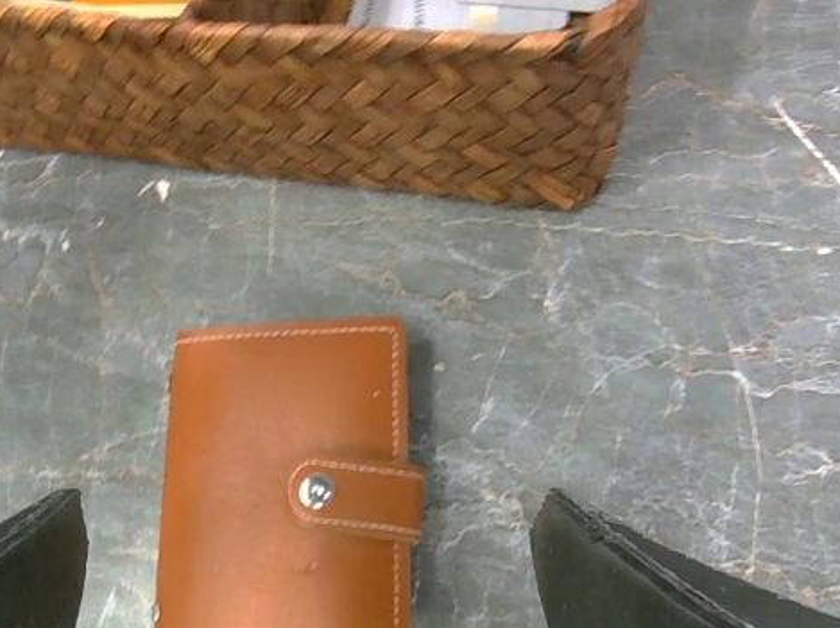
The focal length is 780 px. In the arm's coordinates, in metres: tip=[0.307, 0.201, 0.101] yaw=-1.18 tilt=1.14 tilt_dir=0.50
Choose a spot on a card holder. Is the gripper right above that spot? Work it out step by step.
Card holder: pixel (291, 478)
Where the gripper would land: (372, 534)
Offset right in the image ≈ -0.022 m
Offset up in the image ≈ 0.017 m
Image right, in the arm's axes = (cos(yaw), sin(yaw)) = (cos(-1.18), sin(-1.18)) = (0.381, -0.925)
Image up, in the arm's axes = (-sin(yaw), cos(yaw)) = (0.925, 0.381)
Move = offset right × image right + offset up × image up = -0.022 × (0.381, -0.925) + 0.017 × (0.925, 0.381) = (0.007, 0.027) m
Goal = tip + move = (0.307, 0.201) + (0.007, 0.027) = (0.314, 0.228) m
Length of the move = √(0.007² + 0.027²) = 0.028 m
Lined up (within 0.02 m)? 0.028 ≥ 0.02, so no
